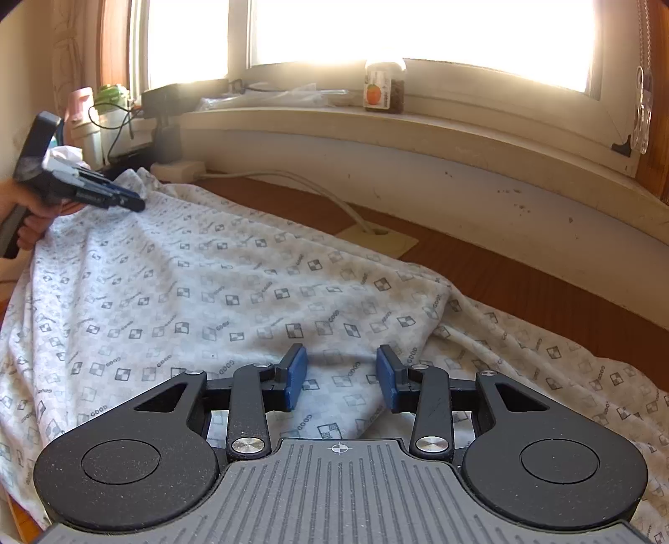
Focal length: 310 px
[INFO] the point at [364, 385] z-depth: 5.7 in.
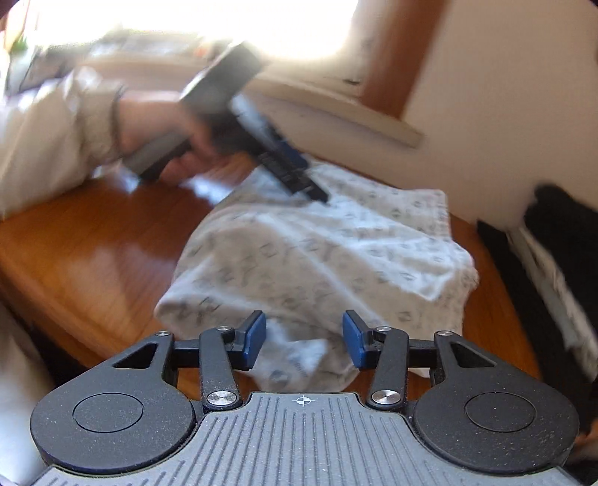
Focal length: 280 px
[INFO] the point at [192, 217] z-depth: 10.1 in.
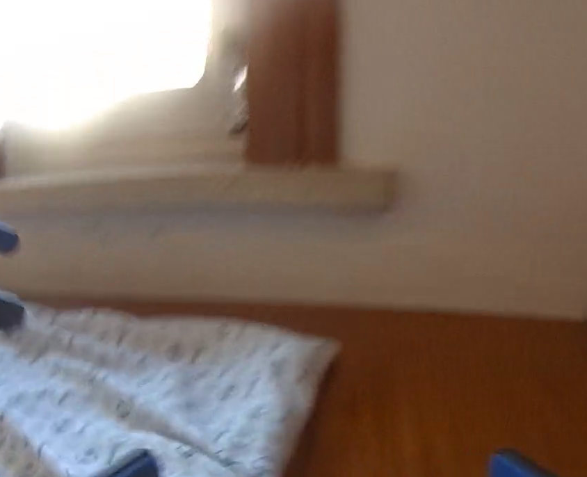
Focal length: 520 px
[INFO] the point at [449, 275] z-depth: 16.2 in.
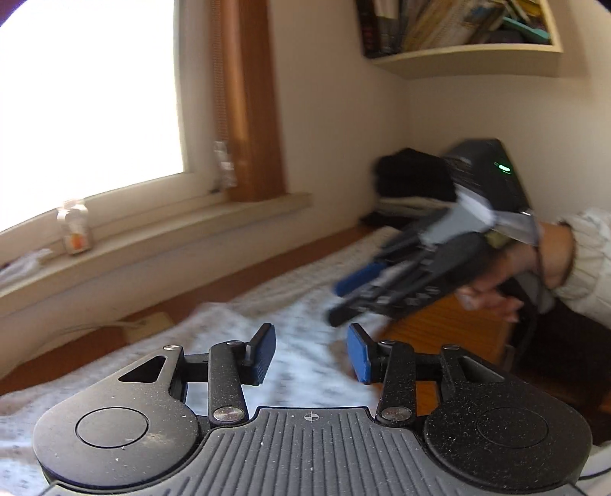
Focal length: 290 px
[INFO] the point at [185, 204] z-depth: 19.8 in.
